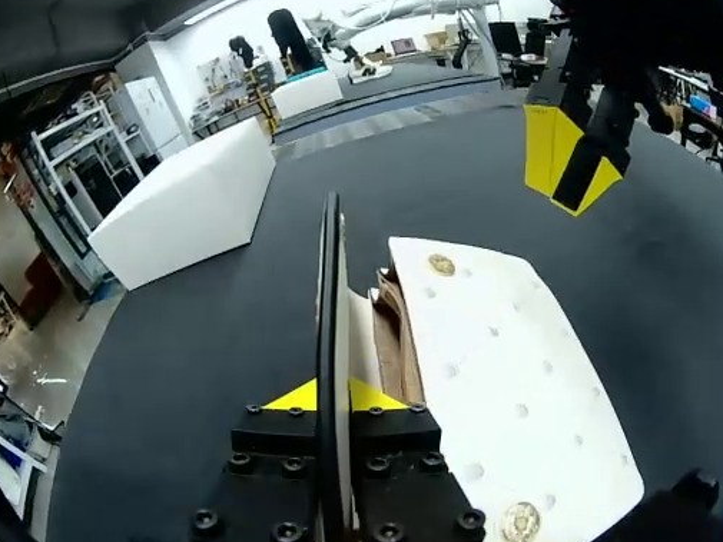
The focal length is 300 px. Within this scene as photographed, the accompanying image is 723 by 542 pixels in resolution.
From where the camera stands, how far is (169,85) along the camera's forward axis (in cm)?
390.4

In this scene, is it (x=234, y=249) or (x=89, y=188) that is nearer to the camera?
(x=234, y=249)

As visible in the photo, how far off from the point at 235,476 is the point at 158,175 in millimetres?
681

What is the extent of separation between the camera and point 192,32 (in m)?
3.63

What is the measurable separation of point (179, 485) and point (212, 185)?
39.8 centimetres

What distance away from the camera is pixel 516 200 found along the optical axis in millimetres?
368

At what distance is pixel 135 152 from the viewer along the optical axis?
331.5 cm

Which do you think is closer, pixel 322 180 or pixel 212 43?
pixel 322 180

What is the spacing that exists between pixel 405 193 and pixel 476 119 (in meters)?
0.39

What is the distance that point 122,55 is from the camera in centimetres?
305.8

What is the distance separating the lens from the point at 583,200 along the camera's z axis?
0.13m

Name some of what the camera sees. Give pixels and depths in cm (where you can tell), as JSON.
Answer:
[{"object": "brass stud", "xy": [520, 522]}, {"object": "white block", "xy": [192, 205], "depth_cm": 41.4}]

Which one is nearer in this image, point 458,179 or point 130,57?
point 458,179

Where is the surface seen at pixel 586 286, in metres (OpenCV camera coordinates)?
(0.224, 0.015, 0.240)

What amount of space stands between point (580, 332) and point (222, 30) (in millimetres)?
6275

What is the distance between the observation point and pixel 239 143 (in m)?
0.52

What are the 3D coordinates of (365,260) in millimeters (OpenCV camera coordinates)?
(5, -12, 360)

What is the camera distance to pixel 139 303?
0.44 meters
